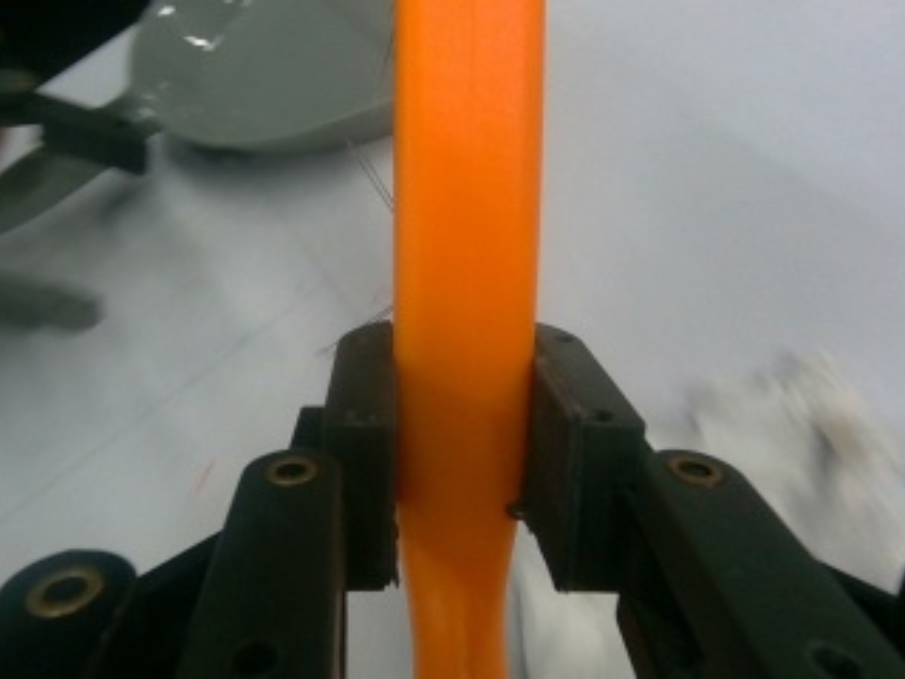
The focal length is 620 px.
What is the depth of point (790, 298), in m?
0.19
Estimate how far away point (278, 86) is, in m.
0.31
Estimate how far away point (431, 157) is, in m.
0.09
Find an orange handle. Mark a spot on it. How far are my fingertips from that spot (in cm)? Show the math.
Where the fingertips would meet: at (449, 374), depth ~ 11.2 cm
Orange handle: at (468, 213), depth ~ 8.7 cm
Ahead = object depth - fingertip depth = 8.7 - 11.2 = -2.5 cm
Right of the fingertips ~ 0.1 cm
Down from the fingertips ~ -2.4 cm
Distance = sqrt(ahead**2 + right**2 + down**2) = sqrt((-2.5)**2 + 0.1**2 + (-2.4)**2) = 3.5 cm
